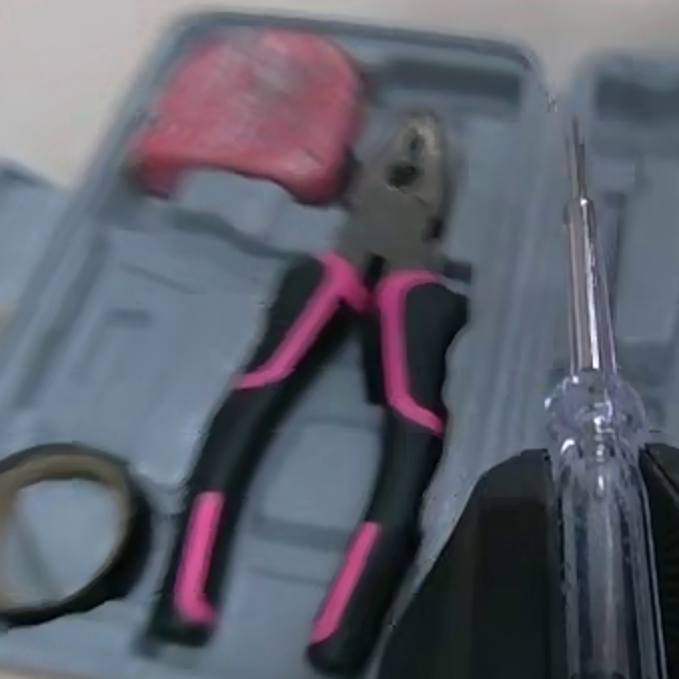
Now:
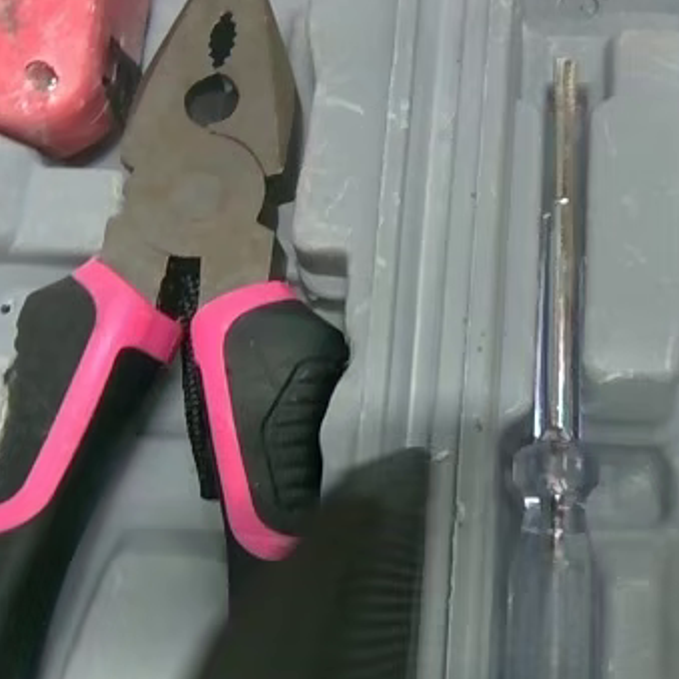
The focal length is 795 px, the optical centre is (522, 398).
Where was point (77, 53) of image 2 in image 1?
[328, 148]
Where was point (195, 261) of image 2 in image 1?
[383, 259]
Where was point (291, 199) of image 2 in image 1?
[443, 231]
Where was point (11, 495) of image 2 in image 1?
[262, 369]
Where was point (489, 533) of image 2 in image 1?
[546, 423]
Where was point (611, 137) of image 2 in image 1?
[639, 218]
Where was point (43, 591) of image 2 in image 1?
[269, 428]
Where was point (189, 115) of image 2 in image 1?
[388, 182]
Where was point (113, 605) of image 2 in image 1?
[308, 443]
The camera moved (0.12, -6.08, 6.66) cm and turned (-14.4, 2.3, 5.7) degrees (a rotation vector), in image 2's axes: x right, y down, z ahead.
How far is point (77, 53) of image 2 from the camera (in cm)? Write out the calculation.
Same point in image 1: (328, 148)
Lens distortion: small
With the camera's turn undone = (328, 148) rotated by (14.4, -2.3, -5.7) degrees = (230, -74)
Disparity in x = 230 - 77 = 153 px
Pixels from centre = 230 - 522 = -292 px
Depth = (focal length * move right - pixels from centre * move ahead) / disparity = (795 * 0.12 - (-292) * 6.66) / 153 = (95.4 - (-1944.72)) / 153 = 2040.12 / 153 = 13.3 cm
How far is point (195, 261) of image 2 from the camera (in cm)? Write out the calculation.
Same point in image 1: (383, 259)
Lens distortion: small
With the camera's turn undone = (383, 259) rotated by (14.4, -2.3, -5.7) degrees = (313, 55)
Disparity in y = 55 - 261 = -206 px
Pixels from centre = 55 - 398 = -343 px
Depth = (focal length * move down - pixels from centre * move ahead) / disparity = (795 * (-6.08) - (-343) * 6.66) / (-206) = (-4833.6 - (-2284.38)) / (-206) = -2549.22 / (-206) = 12.4 cm
